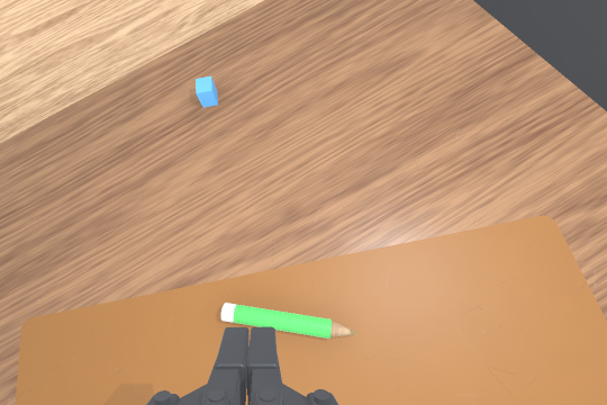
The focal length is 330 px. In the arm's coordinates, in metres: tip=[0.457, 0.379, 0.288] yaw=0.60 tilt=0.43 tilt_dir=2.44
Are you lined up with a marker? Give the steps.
Marker: at (283, 321)
Going straight down, the gripper lands at: (285, 330)
Error right in the image ≈ -0.002 m
Error up in the image ≈ 0.008 m
Image right, in the arm's axes = (cos(yaw), sin(yaw)) = (cos(0.60), sin(0.60)) = (0.825, 0.565)
Image up, in the arm's axes = (-sin(yaw), cos(yaw)) = (-0.565, 0.825)
Move = error right × image right + error up × image up = -0.002 × (0.825, 0.565) + 0.008 × (-0.565, 0.825) = (-0.006, 0.005) m
New position = tip + move = (0.457, 0.379) + (-0.006, 0.005) = (0.451, 0.384) m
Distance to move = √((-0.006)² + 0.005²) = 0.008 m
Lined up (within 0.02 m)? 0.008 < 0.02, so yes
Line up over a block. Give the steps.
Block: at (206, 91)
Going straight down, the gripper lands at: (285, 330)
Error right in the image ≈ -0.092 m
Error up in the image ≈ 0.286 m
Image right, in the arm's axes = (cos(yaw), sin(yaw)) = (cos(0.60), sin(0.60)) = (0.825, 0.565)
Image up, in the arm's axes = (-sin(yaw), cos(yaw)) = (-0.565, 0.825)
Move = error right × image right + error up × image up = -0.092 × (0.825, 0.565) + 0.286 × (-0.565, 0.825) = (-0.237, 0.184) m
New position = tip + move = (0.457, 0.379) + (-0.237, 0.184) = (0.220, 0.563) m
Distance to move = √((-0.237)² + 0.184²) = 0.300 m
Lined up already (within 0.02 m)? 0.300 ≥ 0.02, so no
